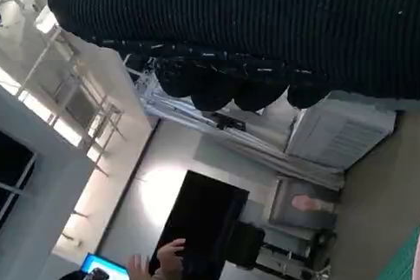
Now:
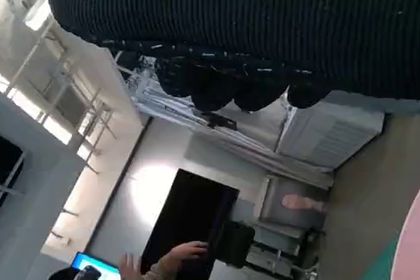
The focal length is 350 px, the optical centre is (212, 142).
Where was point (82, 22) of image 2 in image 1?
on the gripper
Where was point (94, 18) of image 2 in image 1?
on the gripper
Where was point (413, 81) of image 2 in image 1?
on the gripper
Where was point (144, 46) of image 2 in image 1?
on the gripper
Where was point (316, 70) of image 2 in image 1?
on the gripper
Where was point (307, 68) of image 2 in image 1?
on the gripper
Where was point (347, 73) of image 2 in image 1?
on the gripper
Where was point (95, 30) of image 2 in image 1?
on the gripper
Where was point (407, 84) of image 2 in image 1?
on the gripper
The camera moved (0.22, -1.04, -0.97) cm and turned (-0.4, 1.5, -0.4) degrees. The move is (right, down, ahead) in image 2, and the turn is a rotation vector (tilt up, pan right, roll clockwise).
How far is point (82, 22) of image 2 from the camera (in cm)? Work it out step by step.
In image 1: it moves with the camera, so can't triangulate
Estimated depth ≈ 8.8 cm
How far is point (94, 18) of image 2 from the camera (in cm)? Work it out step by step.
In image 1: it moves with the camera, so can't triangulate
Estimated depth ≈ 8.6 cm
